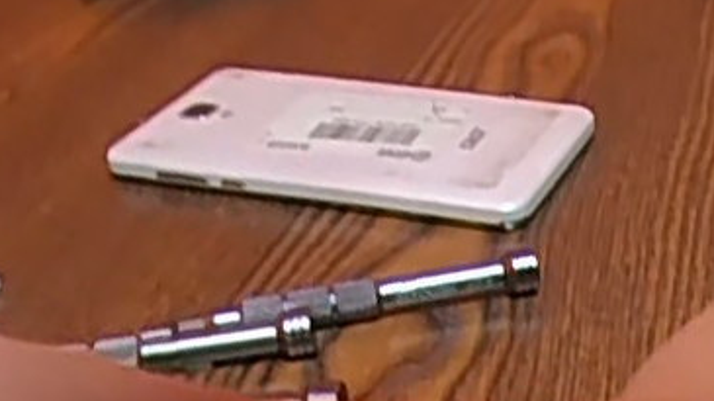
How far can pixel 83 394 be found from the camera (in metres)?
0.089

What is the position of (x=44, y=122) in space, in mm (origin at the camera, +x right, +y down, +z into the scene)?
(-112, -28, 462)

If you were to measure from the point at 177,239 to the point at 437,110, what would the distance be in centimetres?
9.3

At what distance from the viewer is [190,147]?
40.2 cm

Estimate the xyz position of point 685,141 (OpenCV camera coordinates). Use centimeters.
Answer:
(10.2, -1.8, 38.1)

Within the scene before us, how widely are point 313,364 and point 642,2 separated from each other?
0.878 feet

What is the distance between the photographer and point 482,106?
39.9cm

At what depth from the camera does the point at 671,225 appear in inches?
13.28

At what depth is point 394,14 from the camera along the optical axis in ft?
1.871

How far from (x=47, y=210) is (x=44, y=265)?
1.39 inches

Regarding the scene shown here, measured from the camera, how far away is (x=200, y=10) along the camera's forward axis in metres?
0.587

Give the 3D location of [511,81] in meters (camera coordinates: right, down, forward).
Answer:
(0.056, -0.043, 0.447)

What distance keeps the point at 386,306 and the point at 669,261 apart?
0.250ft

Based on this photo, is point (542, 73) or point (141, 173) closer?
point (141, 173)

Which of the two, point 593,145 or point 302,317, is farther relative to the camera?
point 593,145

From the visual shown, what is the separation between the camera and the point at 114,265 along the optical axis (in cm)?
35.8

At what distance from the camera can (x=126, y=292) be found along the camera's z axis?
34.4cm

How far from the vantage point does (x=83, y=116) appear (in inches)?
18.29

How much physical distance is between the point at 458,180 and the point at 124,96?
0.558 ft

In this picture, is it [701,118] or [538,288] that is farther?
[701,118]

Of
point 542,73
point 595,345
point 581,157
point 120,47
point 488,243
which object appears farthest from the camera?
point 120,47

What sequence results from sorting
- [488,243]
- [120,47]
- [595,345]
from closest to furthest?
[595,345]
[488,243]
[120,47]

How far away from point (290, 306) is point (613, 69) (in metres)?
0.180
